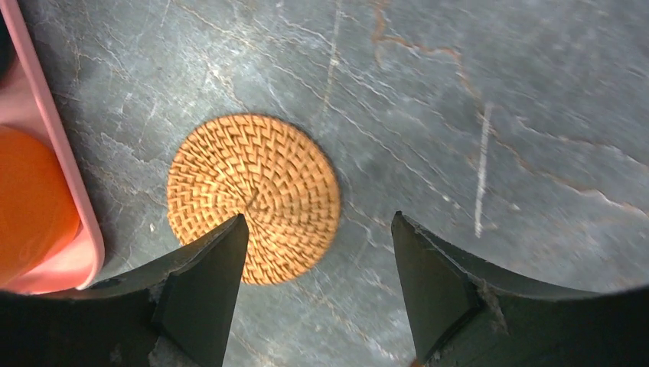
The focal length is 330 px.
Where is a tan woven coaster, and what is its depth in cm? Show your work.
Pixel: (252, 195)
Opposite edges: (178, 149), (332, 242)
Size in pixels = sqrt((332 - 178)^2 + (242 - 149)^2) = 180 px
Actual size: about 9.7 cm
Depth = focal length * actual size / size in pixels = 330 * 9.7 / 180 = 17.8 cm
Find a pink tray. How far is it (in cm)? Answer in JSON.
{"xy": [60, 153], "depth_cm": 17.5}
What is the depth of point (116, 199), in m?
0.196
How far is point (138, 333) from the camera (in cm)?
6.1
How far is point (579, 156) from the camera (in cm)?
15.8
